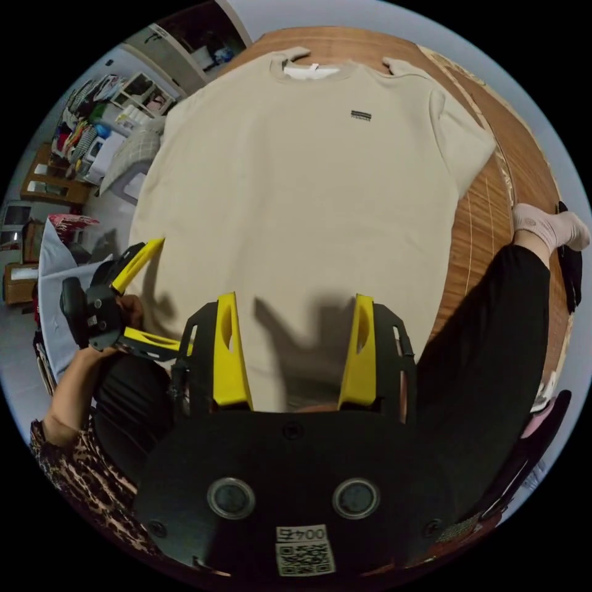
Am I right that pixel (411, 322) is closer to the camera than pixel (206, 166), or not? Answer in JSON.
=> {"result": true}
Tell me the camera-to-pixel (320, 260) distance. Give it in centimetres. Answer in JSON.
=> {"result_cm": 22.6}
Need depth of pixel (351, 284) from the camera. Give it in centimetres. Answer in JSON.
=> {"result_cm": 22.1}
